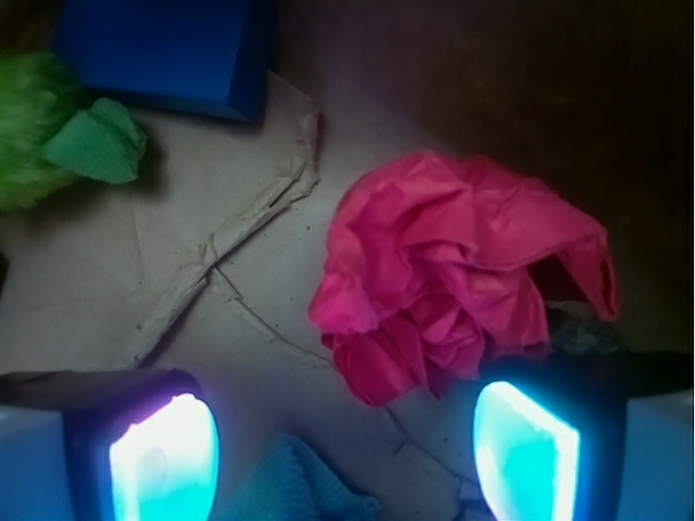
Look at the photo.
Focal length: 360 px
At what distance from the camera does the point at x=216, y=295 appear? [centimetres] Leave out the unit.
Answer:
10.4
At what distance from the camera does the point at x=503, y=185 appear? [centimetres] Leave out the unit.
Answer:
6.0
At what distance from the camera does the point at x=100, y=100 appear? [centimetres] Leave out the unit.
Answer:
8.8
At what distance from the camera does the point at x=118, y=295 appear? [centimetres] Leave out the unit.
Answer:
10.7
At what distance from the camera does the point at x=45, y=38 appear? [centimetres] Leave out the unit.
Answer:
10.7
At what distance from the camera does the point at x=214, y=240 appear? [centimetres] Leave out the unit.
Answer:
10.2
